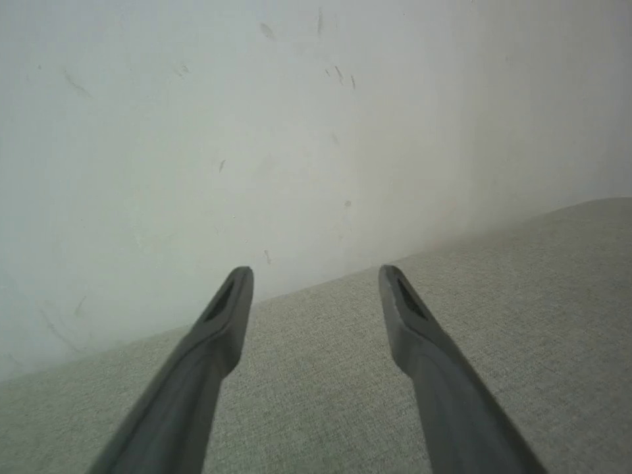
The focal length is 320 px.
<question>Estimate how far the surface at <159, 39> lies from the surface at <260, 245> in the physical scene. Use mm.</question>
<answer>256</answer>
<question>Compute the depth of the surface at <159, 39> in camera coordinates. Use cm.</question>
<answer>33.2</answer>
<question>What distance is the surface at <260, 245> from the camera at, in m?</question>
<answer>0.437</answer>
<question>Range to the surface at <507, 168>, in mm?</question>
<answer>537</answer>
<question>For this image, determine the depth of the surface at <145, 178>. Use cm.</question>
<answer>36.9</answer>
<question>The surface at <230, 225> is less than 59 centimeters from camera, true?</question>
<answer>yes</answer>
